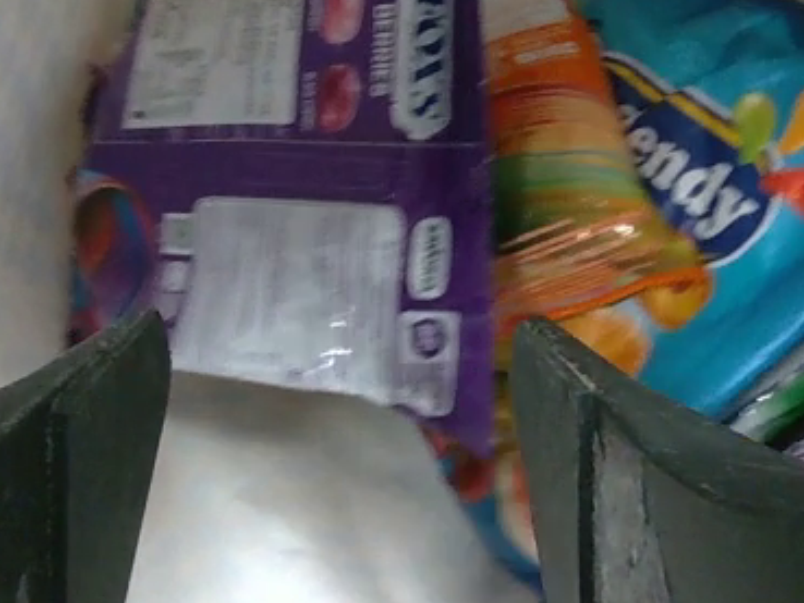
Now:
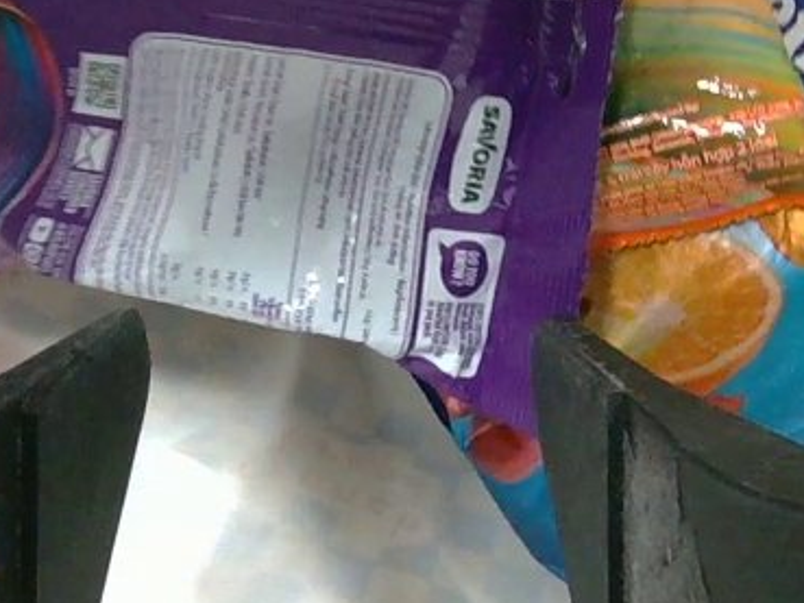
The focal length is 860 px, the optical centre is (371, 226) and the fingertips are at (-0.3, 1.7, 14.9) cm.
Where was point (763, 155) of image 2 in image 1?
[621, 250]
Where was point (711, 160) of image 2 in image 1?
[586, 256]
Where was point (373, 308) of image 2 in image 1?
[366, 370]
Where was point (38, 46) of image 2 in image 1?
[137, 211]
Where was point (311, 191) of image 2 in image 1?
[316, 293]
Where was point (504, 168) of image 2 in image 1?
[450, 265]
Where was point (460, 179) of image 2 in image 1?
[416, 276]
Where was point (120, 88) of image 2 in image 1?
[189, 234]
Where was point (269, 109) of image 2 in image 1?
[284, 240]
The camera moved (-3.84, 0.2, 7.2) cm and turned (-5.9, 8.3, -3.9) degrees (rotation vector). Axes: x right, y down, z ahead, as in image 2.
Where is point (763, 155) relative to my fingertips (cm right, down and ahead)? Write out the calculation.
In image 1: (621, 250)
Lens distortion: small
With the camera's turn undone = (621, 250) rotated by (5.9, -8.3, 3.9) degrees = (492, 174)
Disparity in x = 492 - 763 = -271 px
Pixels from centre = 492 - 371 = 121 px
Depth = (focal length * move right - pixels from centre * move ahead) / disparity = (860 * (-3.84) - 121 * 7.2) / (-271) = (-3302.4 - 871.2) / (-271) = -4173.6 / (-271) = 15.4 cm
Right of the camera = (x - centre x) * depth / focal length = (763 - 371) * 15.4 / 860 = 7.0 cm
Down from the camera = (y - centre y) * depth / focal length = (155 - 226) * 15.4 / 860 = -1.3 cm
Offset = (right, down, depth) - fingertips = (7.0, -1.3, 15.4) - (-0.3, 1.7, 14.9) = (7.3, -3.0, 0.5) cm
Is that point where the fingertips would close? no
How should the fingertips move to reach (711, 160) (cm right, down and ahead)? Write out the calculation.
In image 1: (586, 256)
Lens distortion: small
With the camera's turn undone = (586, 256) rotated by (5.9, -8.3, 3.9) degrees = (458, 178)
Disparity in x = 458 - 711 = -253 px
Pixels from centre = 458 - 371 = 87 px
Depth = (focal length * move right - pixels from centre * move ahead) / disparity = (860 * (-3.84) - 87 * 7.2) / (-253) = (-3302.4 - 626.4) / (-253) = -3928.8 / (-253) = 15.5 cm
Right of the camera = (x - centre x) * depth / focal length = (711 - 371) * 15.5 / 860 = 6.1 cm
Down from the camera = (y - centre y) * depth / focal length = (160 - 226) * 15.5 / 860 = -1.2 cm
Offset = (right, down, depth) - fingertips = (6.1, -1.2, 15.5) - (-0.3, 1.7, 14.9) = (6.4, -2.9, 0.6) cm
Is that point where the fingertips would close? no
